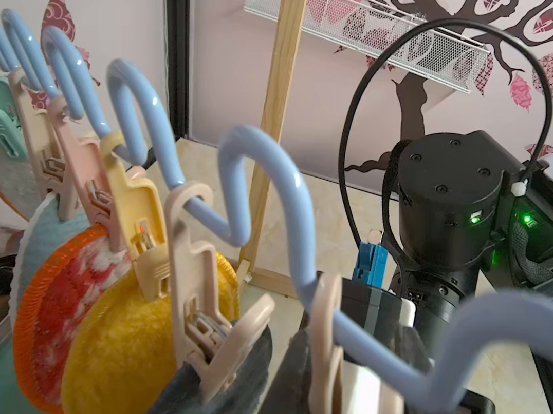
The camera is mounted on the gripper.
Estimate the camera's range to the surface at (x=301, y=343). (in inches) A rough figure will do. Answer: approximately 3 in
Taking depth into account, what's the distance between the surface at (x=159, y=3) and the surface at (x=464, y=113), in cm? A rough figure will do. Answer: approximately 63 cm
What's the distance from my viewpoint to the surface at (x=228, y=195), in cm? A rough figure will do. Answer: approximately 10 cm
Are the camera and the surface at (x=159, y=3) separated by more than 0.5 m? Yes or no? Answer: yes
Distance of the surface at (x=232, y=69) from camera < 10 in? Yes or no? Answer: no
